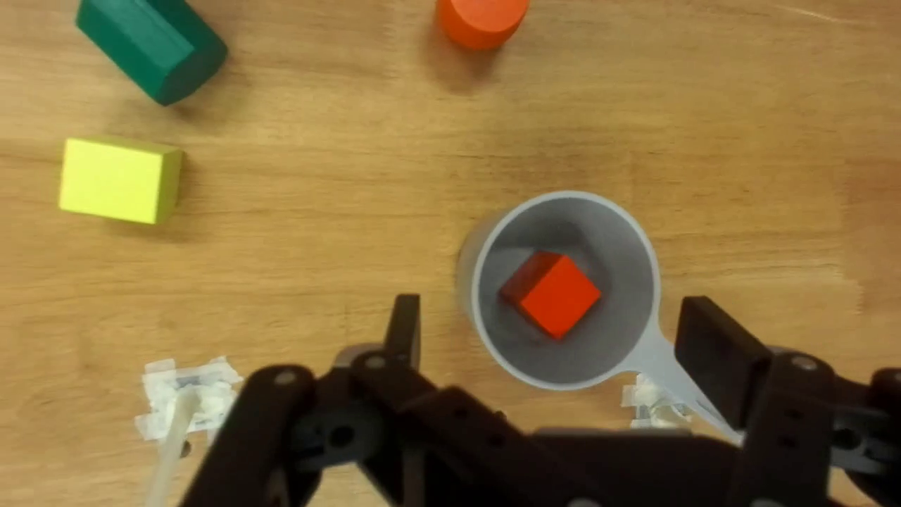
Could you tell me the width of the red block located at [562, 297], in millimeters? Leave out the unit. 40
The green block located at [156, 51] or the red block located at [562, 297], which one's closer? green block
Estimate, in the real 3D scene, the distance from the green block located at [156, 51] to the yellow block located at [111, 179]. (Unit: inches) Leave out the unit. 2.1
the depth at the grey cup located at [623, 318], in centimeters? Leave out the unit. 24.5
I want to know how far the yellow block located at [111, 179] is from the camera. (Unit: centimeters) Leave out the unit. 20.4
